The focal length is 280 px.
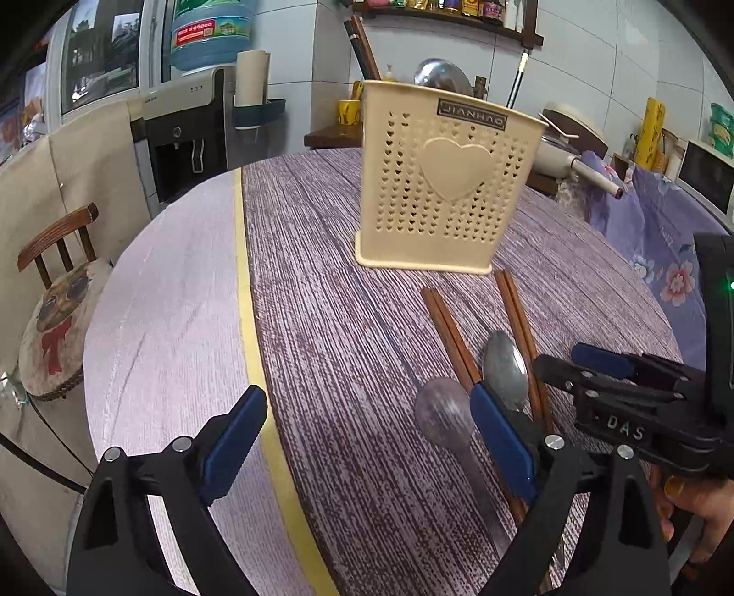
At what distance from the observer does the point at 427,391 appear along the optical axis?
143 mm

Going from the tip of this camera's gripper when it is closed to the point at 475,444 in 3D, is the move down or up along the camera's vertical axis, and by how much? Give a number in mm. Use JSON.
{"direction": "down", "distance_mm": 42}

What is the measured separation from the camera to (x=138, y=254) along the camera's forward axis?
237mm

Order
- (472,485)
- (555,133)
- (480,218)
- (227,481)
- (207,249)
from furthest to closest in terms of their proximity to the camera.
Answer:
(555,133) → (207,249) → (480,218) → (472,485) → (227,481)

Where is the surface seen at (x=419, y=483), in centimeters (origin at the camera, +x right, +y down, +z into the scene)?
(2.6, 8.9, 12.1)

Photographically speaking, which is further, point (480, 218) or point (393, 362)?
point (480, 218)

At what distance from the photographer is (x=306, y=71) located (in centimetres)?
62.3

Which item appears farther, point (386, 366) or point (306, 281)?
point (306, 281)

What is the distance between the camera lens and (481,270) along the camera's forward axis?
251 mm

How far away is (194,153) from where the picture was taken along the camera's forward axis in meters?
0.608

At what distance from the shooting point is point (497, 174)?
18.1cm

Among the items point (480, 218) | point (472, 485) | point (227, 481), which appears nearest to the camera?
point (227, 481)

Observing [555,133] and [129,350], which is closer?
[129,350]

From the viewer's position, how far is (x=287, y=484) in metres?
0.115

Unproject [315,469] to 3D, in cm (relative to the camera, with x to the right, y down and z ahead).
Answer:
(-2.6, 8.1, 12.3)

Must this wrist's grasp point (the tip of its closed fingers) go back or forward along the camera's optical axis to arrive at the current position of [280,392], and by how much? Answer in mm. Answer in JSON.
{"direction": "forward", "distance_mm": 22}

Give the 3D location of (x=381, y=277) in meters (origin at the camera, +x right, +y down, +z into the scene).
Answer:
(0.011, -0.026, 0.234)

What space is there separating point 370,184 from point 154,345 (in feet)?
0.656

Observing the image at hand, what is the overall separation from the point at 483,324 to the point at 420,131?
0.490 feet

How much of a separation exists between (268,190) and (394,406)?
1.093 feet

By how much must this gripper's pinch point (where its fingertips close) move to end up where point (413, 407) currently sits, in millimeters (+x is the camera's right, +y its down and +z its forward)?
(26, 23, 23)

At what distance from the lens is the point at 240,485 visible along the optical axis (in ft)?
0.361

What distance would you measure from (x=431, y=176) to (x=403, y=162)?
0.078 feet

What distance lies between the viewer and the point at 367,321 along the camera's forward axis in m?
0.198

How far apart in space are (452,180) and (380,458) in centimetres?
18.9

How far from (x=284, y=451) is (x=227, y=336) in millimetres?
90

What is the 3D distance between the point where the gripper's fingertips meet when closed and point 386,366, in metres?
0.043
